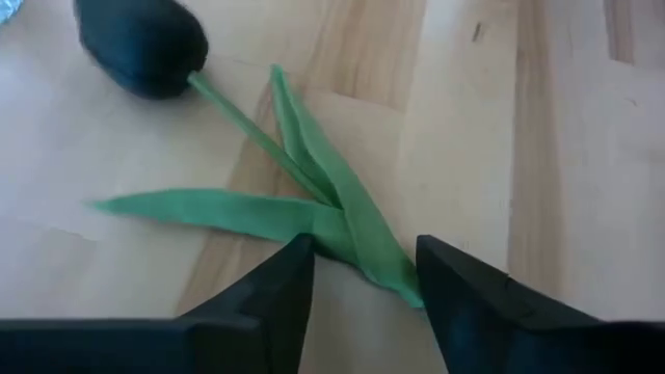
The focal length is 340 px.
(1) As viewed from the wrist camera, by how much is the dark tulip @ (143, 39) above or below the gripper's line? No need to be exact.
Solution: 63 millimeters up
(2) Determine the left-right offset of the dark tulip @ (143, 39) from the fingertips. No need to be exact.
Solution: 63 millimeters left
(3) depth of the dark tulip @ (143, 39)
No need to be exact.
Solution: About 93 millimeters
